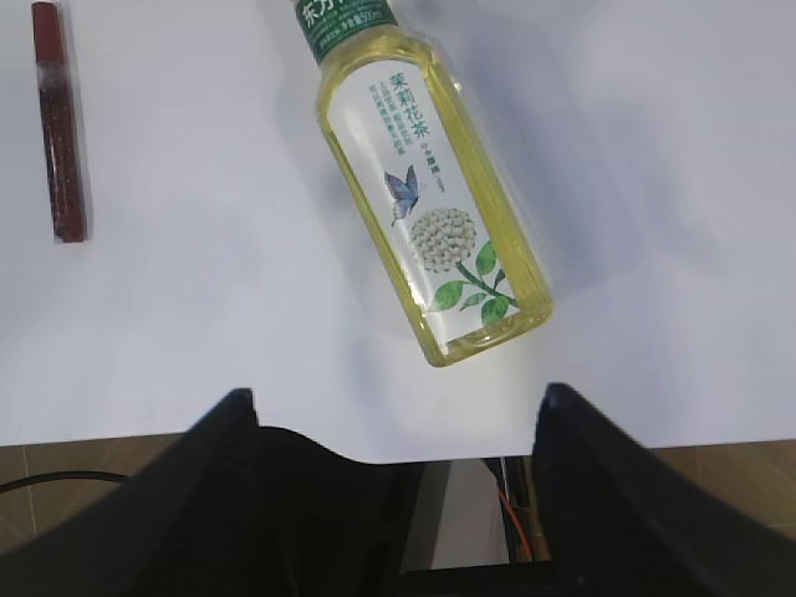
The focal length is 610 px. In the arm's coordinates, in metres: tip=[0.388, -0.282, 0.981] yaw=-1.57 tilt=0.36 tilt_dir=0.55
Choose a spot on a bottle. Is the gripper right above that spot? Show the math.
Bottle: pixel (396, 124)
Spot straight below the gripper: (449, 301)
Error right in the picture ≈ -0.023 m
Error up in the picture ≈ 0.070 m
Picture right, in the arm's axes = (cos(yaw), sin(yaw)) = (cos(-1.57), sin(-1.57)) = (0.001, -1.000)
Picture up, in the arm's axes = (-sin(yaw), cos(yaw)) = (1.000, 0.001)
Move = error right · picture right + error up · picture up = -0.023 · (0.001, -1.000) + 0.070 · (1.000, 0.001) = (0.070, 0.023) m
Target = tip + move = (0.388, -0.282) + (0.070, 0.023) = (0.458, -0.259) m
Distance to move = √(0.070² + 0.023²) = 0.074 m
Lined up (within 0.02 m)? 0.074 ≥ 0.02, so no
